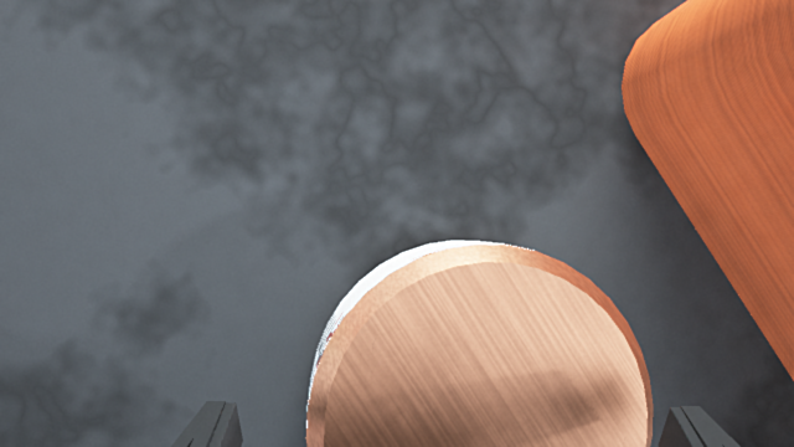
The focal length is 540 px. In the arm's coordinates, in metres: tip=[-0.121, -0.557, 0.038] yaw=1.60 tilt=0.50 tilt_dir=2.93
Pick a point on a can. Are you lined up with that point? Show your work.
Can: pixel (478, 356)
Going straight down, the gripper lands at: (445, 414)
Offset right in the image ≈ 0.007 m
Offset up in the image ≈ 0.013 m
Image right, in the arm's axes = (cos(yaw), sin(yaw)) = (cos(1.60), sin(1.60)) = (-0.029, 1.000)
Image up, in the arm's axes = (-sin(yaw), cos(yaw)) = (-1.000, -0.029)
Move = offset right × image right + offset up × image up = 0.007 × (-0.029, 1.000) + 0.013 × (-1.000, -0.029) = (-0.013, 0.007) m
Goal = tip + move = (-0.121, -0.557) + (-0.013, 0.007) = (-0.134, -0.550) m
Length of the move = √((-0.013)² + 0.007²) = 0.015 m
Lined up (within 0.02 m)? 0.015 < 0.02, so yes
